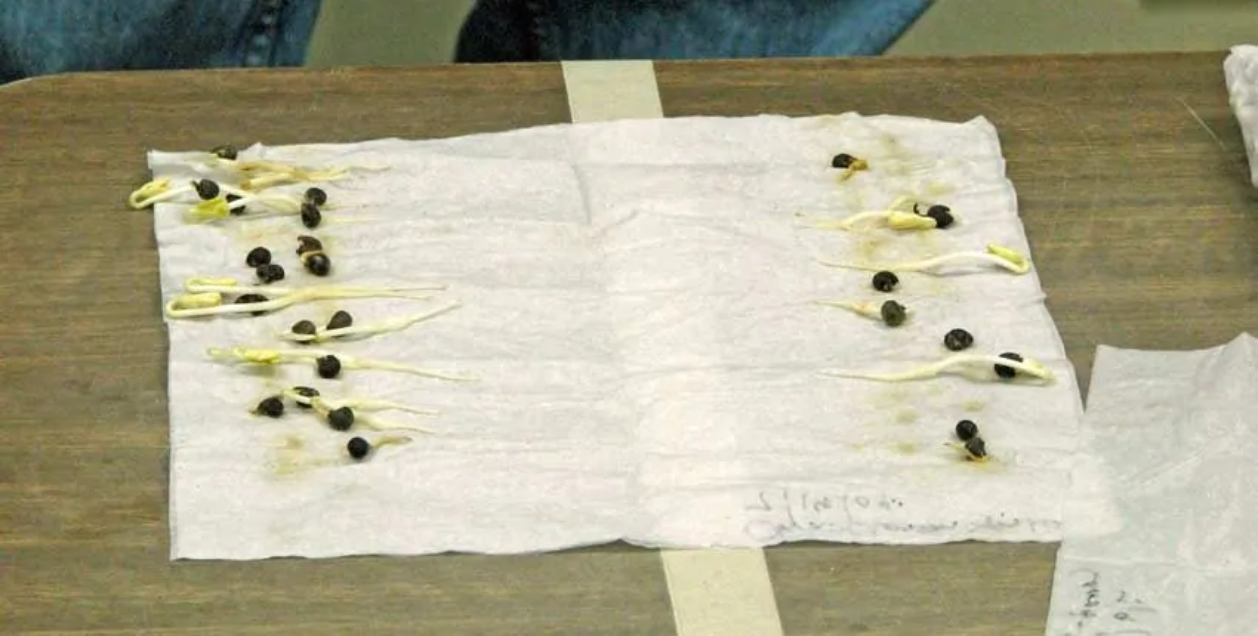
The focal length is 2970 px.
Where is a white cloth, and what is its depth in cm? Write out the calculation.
Location: (623, 351)
Edges: (172, 373), (1053, 329)
Size in pixels = sqrt((1053 - 172)**2 + (373 - 329)**2) = 882 px
Real size ~ 26.4 cm
Depth = focal length * real size / size in pixels = 2970 * 26.4 / 882 = 88.9 cm
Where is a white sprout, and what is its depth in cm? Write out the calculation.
Location: (274, 296)
Edges: (167, 302), (443, 287)
Size in pixels = sqrt((443 - 167)**2 + (302 - 287)**2) = 276 px
Real size ~ 8.3 cm
Depth = focal length * real size / size in pixels = 2970 * 8.3 / 276 = 89.3 cm
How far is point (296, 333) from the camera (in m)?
0.888
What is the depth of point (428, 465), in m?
0.852
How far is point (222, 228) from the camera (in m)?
0.931
